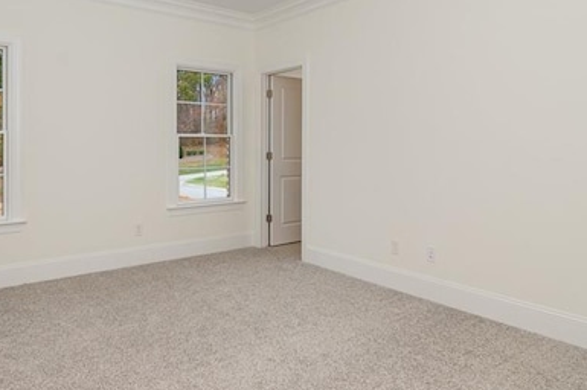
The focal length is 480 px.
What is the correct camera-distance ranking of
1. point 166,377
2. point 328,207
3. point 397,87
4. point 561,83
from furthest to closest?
point 328,207, point 397,87, point 561,83, point 166,377

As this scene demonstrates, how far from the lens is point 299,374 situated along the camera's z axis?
2.66 meters

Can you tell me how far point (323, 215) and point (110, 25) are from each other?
279 centimetres

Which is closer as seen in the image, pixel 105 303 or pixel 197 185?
pixel 105 303

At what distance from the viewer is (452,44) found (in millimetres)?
3651

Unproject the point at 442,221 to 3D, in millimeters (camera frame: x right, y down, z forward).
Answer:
(1132, 191, 3848)

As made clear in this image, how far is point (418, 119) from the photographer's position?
393 centimetres

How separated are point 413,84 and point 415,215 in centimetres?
106

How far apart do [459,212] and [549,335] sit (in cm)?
95

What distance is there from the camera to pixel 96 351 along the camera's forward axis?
111 inches

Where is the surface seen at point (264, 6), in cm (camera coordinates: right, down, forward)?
(-32, -204, 505)

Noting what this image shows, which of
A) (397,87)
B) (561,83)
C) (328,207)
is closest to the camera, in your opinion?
(561,83)

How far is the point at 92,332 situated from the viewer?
10.1ft

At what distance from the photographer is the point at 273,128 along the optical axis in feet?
18.3

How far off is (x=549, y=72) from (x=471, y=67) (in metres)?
0.54

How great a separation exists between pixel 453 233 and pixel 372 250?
82cm

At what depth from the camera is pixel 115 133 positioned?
14.8 feet

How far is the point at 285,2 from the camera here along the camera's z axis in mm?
4873

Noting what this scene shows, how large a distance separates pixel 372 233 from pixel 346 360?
1.70 metres

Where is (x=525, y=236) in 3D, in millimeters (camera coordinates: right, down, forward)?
(1524, 264, 3388)

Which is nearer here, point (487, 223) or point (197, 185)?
point (487, 223)

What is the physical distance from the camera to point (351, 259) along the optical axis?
4584 mm

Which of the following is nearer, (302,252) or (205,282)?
(205,282)
